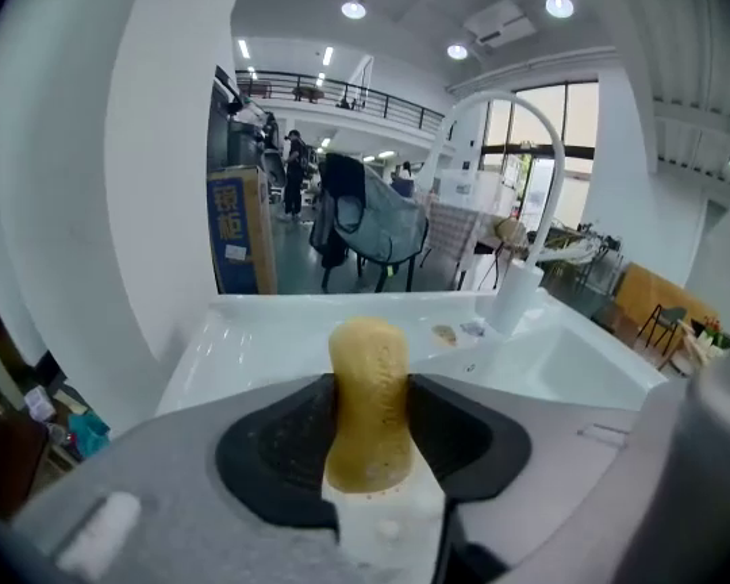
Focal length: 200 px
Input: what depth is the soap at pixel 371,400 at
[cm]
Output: 9.2 cm
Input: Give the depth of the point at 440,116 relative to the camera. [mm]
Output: 5323 mm
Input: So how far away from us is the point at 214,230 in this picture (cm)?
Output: 50.5 cm
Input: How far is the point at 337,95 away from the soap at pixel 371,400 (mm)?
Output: 7211 mm
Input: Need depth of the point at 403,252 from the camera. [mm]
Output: 988 mm
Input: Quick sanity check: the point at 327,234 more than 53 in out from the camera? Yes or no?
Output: no
